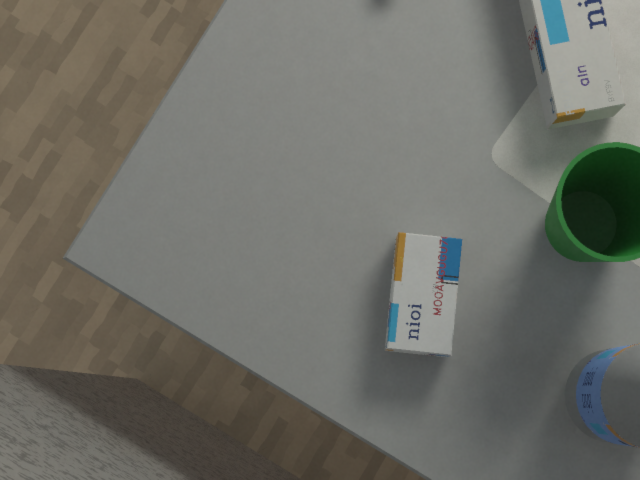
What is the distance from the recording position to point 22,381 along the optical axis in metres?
0.928

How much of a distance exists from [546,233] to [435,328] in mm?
102

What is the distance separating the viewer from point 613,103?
0.870m

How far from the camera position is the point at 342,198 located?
2.962ft

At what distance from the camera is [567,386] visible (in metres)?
0.881

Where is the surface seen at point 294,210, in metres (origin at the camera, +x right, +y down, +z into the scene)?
(-0.017, -0.019, 0.902)

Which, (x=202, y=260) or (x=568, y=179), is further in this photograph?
(x=202, y=260)

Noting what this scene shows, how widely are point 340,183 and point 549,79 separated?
15.0 cm

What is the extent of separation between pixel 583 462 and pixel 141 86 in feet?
3.139

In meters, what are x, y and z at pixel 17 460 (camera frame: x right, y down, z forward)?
(-0.136, 0.099, 0.620)

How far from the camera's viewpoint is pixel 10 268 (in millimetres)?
1667

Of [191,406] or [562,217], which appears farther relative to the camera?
[191,406]

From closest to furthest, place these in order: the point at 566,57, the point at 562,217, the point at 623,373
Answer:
the point at 623,373, the point at 562,217, the point at 566,57

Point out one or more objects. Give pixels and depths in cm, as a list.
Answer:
- box (423,294): 86.4 cm

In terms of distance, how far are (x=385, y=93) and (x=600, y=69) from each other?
14.0 centimetres

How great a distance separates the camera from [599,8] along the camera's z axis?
2.876 ft

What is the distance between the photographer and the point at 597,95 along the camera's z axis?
34.26 inches

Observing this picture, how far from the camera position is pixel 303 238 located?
0.900 meters
